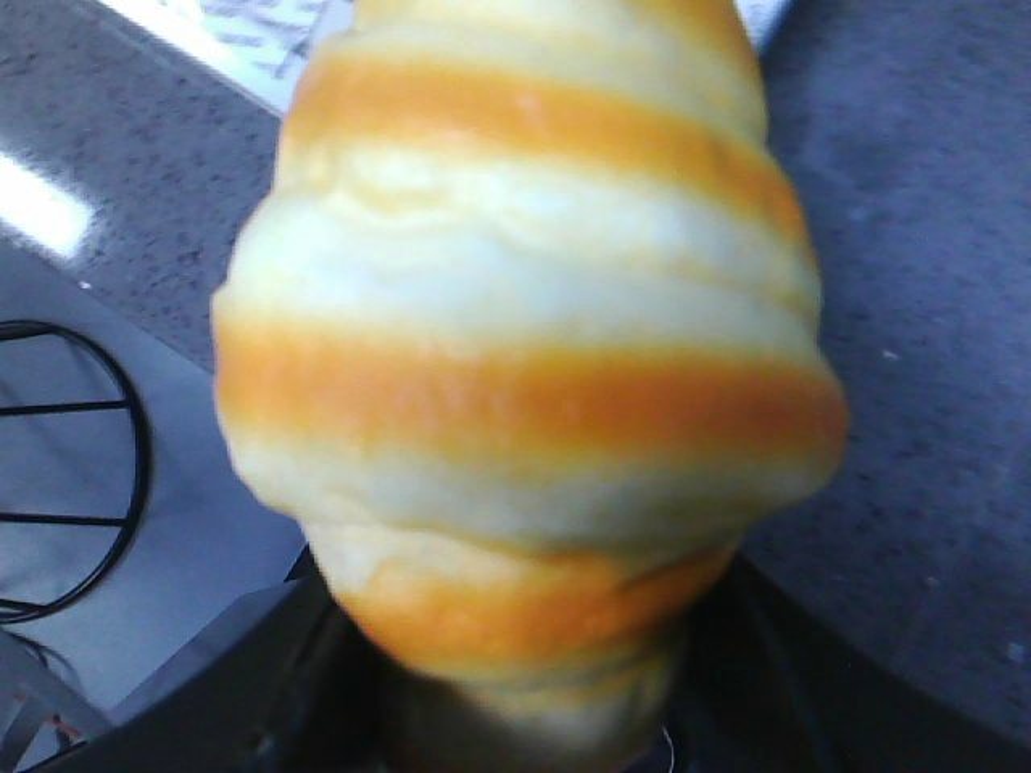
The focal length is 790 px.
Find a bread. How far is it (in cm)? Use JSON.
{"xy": [524, 374], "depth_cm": 6.9}
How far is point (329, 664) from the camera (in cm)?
7.9
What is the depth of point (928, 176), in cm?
22.9
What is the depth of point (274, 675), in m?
0.076
